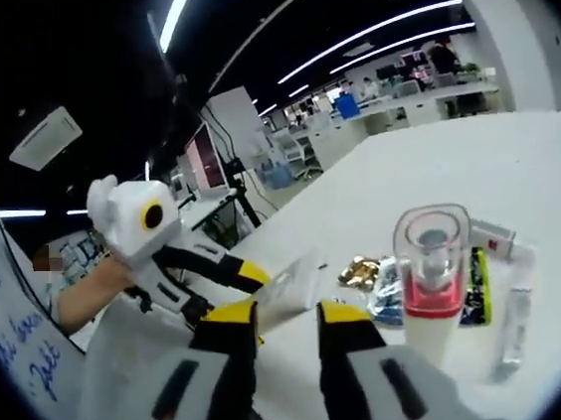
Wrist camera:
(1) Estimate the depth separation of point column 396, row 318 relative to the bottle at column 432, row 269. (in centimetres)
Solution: 11.4 centimeters
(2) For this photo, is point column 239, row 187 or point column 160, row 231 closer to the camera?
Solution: Point column 160, row 231
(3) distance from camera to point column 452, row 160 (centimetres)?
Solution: 40.0 centimeters
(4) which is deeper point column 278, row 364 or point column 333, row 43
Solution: Point column 333, row 43
